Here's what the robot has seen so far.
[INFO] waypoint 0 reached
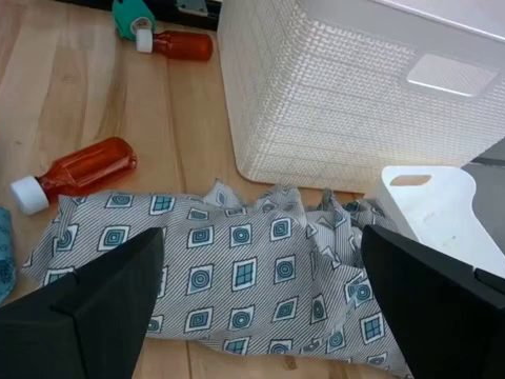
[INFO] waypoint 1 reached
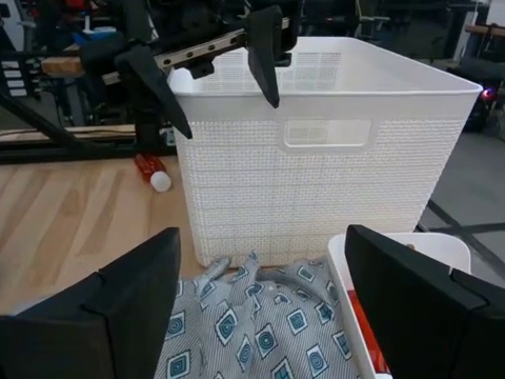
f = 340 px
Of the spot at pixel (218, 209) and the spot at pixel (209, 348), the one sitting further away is the spot at pixel (218, 209).
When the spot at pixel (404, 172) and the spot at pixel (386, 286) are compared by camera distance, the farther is the spot at pixel (404, 172).
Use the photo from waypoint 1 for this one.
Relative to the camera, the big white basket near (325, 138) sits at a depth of 32.3 centimeters.
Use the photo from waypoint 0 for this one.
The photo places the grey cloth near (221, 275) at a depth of 22.5 centimeters.
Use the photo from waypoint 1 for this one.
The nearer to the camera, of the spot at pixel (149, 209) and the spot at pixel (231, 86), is the spot at pixel (149, 209).
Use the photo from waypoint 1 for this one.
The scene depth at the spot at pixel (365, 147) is 33.2 centimeters.
